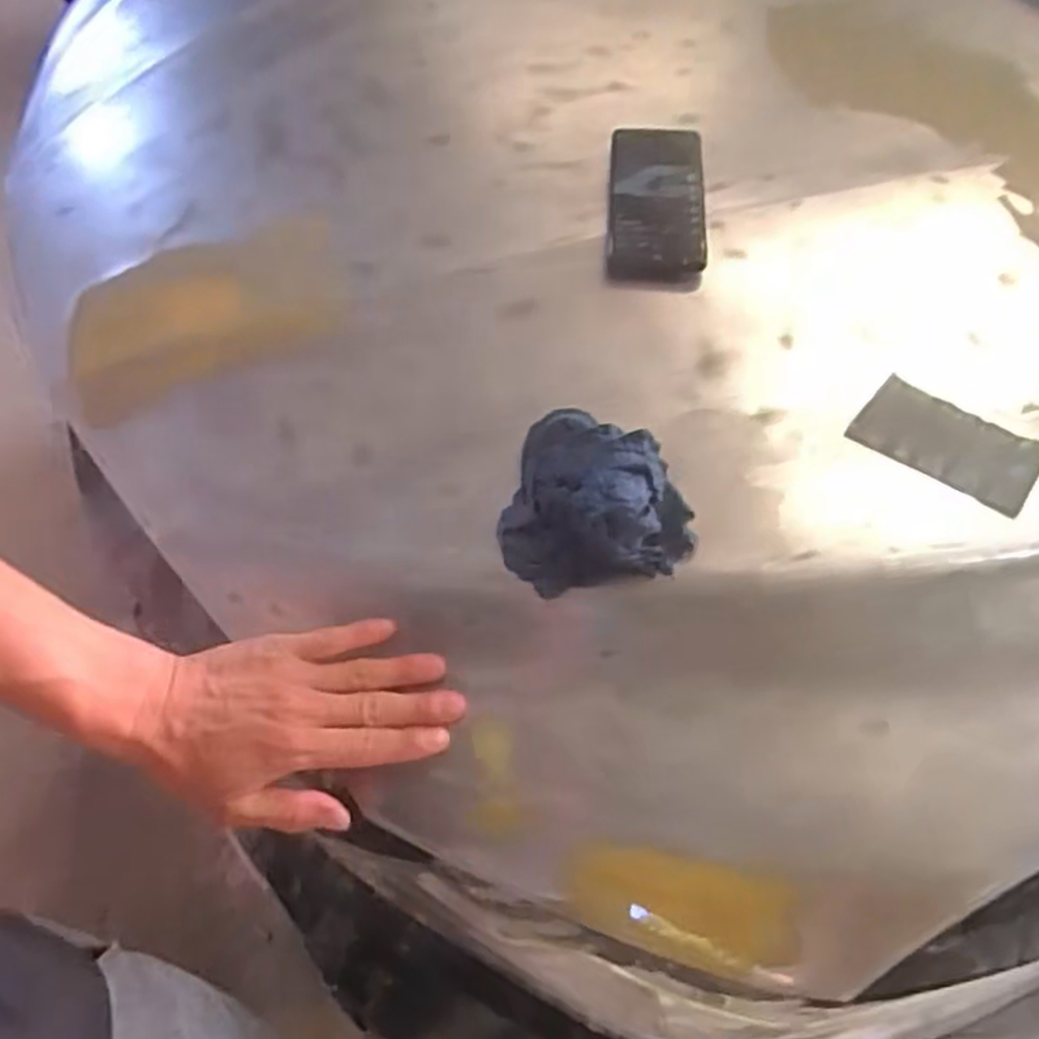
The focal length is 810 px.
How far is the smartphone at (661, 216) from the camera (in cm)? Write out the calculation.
Edge pixels: (660, 128), (655, 284)
Actual span across the view ≈ 12.9 cm
Span in the image = √((660 − 655)² + (284 − 128)²) = 156 px
Depth = focal length × actual span / span in the image = 810 × 12.9 / 156 = 67.0 cm
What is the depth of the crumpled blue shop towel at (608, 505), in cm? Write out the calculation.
Edge pixels: (500, 514), (694, 514)
Actual span across the view ≈ 12.5 cm
Span in the image = 694 − 500 = 194 px
Depth = focal length × actual span / span in the image = 810 × 12.5 / 194 = 52.2 cm
